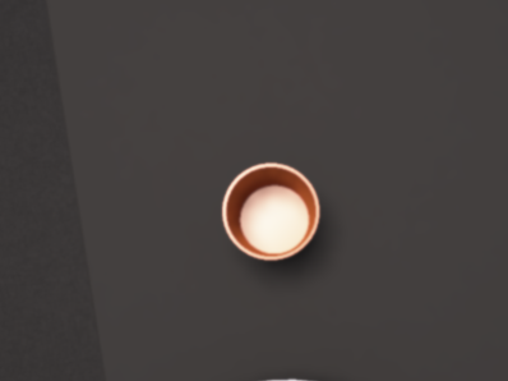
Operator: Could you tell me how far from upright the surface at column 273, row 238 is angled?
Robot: 90 degrees
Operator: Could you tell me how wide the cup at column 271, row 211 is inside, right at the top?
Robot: 6 centimetres
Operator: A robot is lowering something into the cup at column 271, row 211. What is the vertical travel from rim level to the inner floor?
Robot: 7 centimetres
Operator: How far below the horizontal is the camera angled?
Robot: 83 degrees
